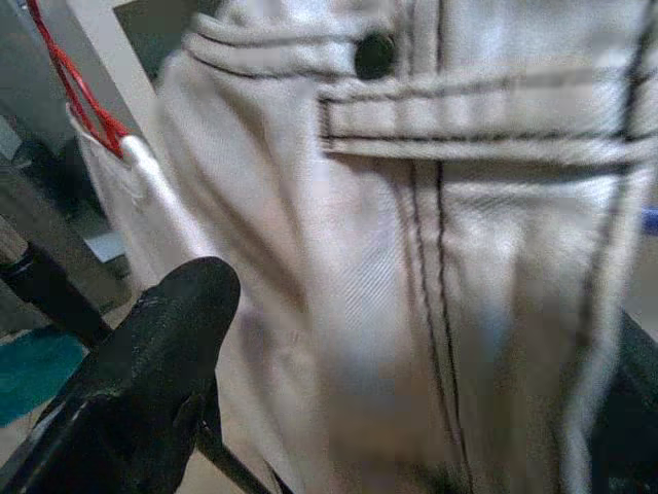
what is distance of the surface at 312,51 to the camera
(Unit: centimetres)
7.1
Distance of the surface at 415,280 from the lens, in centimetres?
7.3
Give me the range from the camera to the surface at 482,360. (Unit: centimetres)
7.0
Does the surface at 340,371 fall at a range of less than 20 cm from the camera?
yep
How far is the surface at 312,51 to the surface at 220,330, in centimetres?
5.6
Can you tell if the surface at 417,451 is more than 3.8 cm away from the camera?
yep
